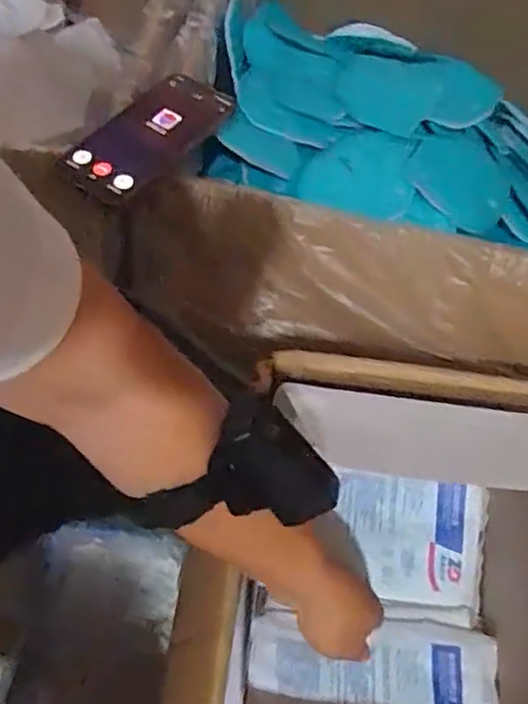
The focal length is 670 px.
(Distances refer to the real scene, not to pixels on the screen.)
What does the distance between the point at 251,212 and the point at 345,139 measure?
18.9 cm

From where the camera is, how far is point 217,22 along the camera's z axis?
0.684 metres

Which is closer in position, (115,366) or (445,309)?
(115,366)

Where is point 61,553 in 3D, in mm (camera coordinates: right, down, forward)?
(-282, 280, 919)

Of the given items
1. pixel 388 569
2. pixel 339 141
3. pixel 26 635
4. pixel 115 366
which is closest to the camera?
pixel 115 366

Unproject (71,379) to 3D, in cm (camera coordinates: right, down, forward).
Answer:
(-8.3, 1.2, 28.5)

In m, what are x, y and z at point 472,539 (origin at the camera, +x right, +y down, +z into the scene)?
(0.178, 0.160, 0.575)

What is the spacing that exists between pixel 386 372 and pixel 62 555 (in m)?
0.624

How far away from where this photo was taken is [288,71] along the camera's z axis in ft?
2.345

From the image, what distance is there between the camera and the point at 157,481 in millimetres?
338

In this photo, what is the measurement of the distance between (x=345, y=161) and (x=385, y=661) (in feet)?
1.488

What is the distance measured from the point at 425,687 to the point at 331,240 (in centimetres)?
35.9

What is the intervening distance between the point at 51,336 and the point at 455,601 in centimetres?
43.5

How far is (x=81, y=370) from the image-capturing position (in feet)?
0.934

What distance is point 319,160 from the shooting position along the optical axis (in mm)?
669

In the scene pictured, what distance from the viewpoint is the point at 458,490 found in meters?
0.573

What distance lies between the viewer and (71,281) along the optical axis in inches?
10.58

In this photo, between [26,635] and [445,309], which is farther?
[26,635]

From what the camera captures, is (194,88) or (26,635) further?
(26,635)

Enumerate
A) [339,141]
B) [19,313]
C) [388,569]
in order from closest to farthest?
[19,313], [388,569], [339,141]

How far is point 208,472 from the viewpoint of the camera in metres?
0.323

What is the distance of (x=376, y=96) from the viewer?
69.5 centimetres

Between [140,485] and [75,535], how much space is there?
636 mm
